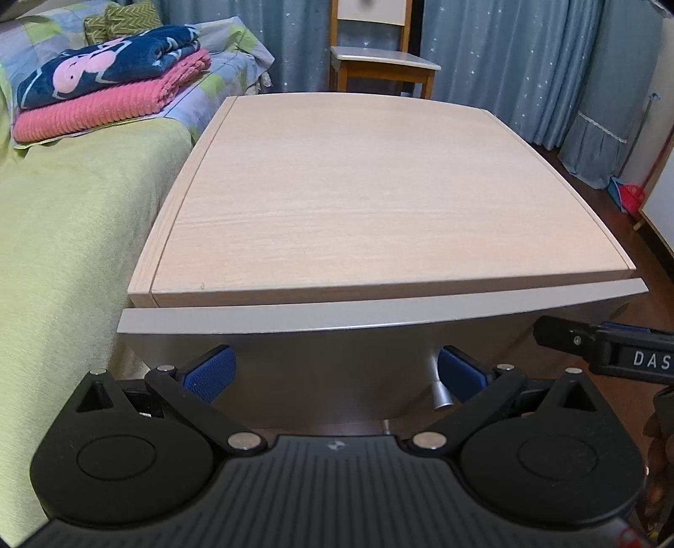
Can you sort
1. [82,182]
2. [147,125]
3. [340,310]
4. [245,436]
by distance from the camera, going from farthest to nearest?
[147,125]
[82,182]
[340,310]
[245,436]

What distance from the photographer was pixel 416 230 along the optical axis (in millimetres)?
198

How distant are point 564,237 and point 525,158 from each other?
148mm

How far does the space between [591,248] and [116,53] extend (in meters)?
0.894

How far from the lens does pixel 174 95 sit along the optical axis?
2.009 feet

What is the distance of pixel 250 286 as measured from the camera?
15.8 centimetres

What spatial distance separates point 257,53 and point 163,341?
56.84 inches

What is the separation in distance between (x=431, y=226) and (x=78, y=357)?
0.368 m

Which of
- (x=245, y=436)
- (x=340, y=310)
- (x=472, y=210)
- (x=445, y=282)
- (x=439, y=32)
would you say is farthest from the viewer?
(x=439, y=32)

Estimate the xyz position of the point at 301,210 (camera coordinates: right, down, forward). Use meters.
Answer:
(-0.025, -0.044, 0.206)

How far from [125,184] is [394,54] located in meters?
1.189

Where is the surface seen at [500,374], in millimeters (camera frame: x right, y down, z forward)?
(52, 32, 88)

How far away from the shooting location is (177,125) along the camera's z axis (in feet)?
1.789

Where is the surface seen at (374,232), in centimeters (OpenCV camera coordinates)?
(2.3, -2.7, 19.4)

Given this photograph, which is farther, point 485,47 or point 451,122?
point 485,47

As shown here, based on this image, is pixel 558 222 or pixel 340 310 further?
pixel 558 222

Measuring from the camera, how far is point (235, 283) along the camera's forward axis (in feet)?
0.521

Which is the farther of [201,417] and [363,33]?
[363,33]

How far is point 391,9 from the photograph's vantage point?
1051mm

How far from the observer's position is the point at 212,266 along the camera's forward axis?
167 mm

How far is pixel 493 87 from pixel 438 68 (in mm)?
692

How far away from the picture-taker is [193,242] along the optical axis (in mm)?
180

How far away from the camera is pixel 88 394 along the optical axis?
0.067 meters
